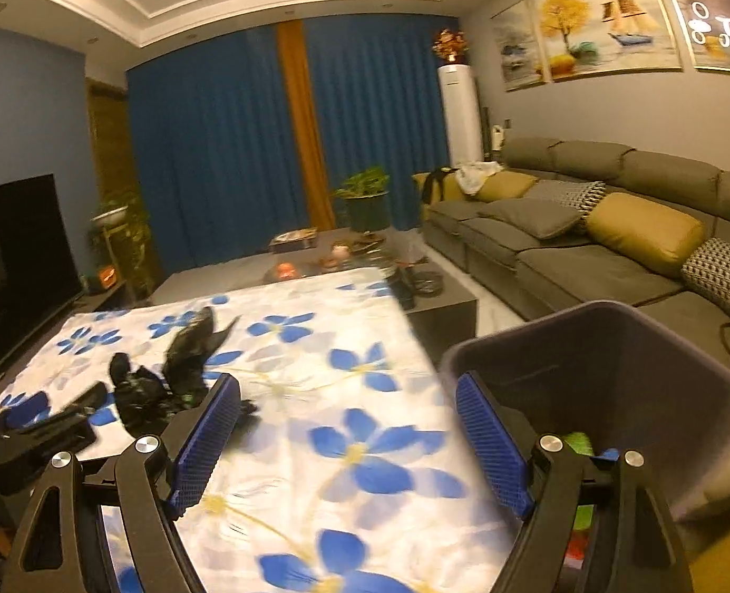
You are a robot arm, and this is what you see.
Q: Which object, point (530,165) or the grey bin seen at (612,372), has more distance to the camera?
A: point (530,165)
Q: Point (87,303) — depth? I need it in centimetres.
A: approximately 143 centimetres
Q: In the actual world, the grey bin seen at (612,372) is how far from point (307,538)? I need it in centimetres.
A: approximately 35 centimetres
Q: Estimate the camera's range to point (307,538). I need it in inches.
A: approximately 7 inches
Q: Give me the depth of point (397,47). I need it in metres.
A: approximately 2.59 metres
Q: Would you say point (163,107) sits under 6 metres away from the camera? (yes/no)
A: yes
